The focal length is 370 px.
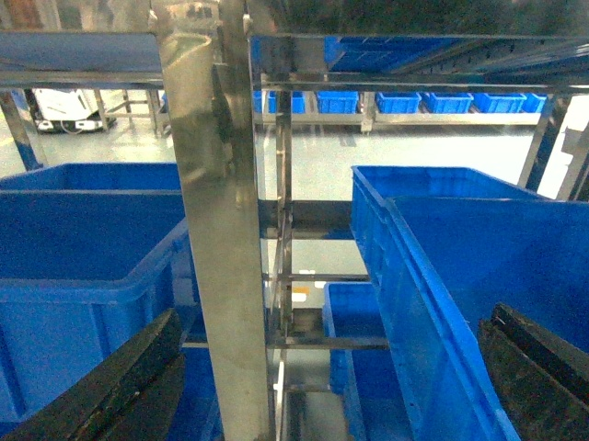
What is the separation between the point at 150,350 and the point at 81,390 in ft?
0.048

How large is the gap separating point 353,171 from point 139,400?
2.861 ft

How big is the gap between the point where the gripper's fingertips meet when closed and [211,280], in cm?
12.1

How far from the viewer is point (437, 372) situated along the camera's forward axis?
0.327 m

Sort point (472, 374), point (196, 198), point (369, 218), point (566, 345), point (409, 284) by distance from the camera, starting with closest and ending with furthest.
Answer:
1. point (566, 345)
2. point (196, 198)
3. point (472, 374)
4. point (409, 284)
5. point (369, 218)

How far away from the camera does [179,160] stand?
17.2 cm

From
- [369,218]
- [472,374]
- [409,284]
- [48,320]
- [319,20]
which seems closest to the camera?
[319,20]

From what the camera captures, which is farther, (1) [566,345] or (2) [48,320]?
(2) [48,320]

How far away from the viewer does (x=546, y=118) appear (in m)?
0.900

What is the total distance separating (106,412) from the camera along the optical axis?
67 mm

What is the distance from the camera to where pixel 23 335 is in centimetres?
34.5

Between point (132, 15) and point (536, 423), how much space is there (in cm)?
18.3

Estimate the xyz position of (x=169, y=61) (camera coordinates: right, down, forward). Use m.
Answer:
(-0.054, -0.070, 0.151)

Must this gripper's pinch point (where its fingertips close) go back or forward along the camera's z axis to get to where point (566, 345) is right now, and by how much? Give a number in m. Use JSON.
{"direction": "back", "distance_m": 0.021}

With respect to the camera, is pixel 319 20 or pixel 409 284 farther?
pixel 409 284

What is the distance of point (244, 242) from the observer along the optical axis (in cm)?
19.4

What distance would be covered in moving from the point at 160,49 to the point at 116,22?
18 millimetres

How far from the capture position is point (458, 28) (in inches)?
5.73

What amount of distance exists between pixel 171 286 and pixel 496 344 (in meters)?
0.388

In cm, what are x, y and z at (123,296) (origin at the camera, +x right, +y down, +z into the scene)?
(-15.4, 5.6, 31.8)

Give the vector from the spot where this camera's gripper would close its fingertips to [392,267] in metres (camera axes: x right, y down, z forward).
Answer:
(0.117, 0.030, 0.426)

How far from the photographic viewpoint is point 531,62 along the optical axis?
1.018 ft

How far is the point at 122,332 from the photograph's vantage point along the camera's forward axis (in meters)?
0.344

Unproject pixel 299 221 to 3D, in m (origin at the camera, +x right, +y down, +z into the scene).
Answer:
(-0.010, -0.024, 1.029)

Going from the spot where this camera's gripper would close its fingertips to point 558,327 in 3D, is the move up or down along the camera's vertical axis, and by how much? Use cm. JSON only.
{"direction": "down", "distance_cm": 12.2}

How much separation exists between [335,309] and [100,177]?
779mm

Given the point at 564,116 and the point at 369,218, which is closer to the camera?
the point at 369,218
